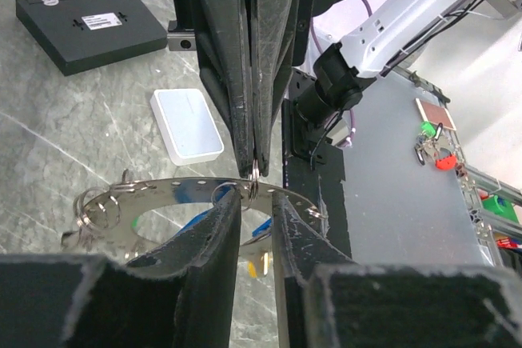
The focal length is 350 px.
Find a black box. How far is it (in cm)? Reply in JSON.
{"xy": [95, 28], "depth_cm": 44.3}
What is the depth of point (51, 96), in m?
0.396
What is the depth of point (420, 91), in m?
0.949
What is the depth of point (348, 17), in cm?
78.4
